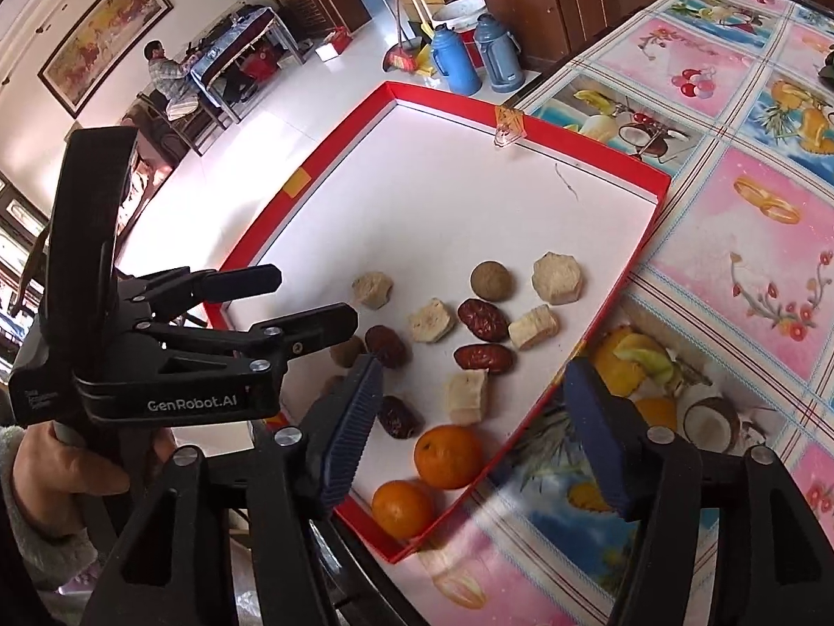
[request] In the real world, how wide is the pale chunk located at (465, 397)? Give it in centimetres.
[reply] The real width of the pale chunk located at (465, 397) is roughly 2.1 centimetres.
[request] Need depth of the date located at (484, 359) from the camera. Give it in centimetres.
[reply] In camera coordinates, the date located at (484, 359) has a depth of 18.8 centimetres.
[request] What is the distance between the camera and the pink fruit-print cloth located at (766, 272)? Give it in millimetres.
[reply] The pink fruit-print cloth located at (766, 272) has a depth from the camera of 172 millimetres.
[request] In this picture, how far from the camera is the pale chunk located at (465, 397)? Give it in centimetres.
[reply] The z-distance from the camera to the pale chunk located at (465, 397) is 17.0 centimetres.
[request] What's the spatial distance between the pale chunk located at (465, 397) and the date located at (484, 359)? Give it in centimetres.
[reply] The distance of the pale chunk located at (465, 397) from the date located at (484, 359) is about 2.5 centimetres.
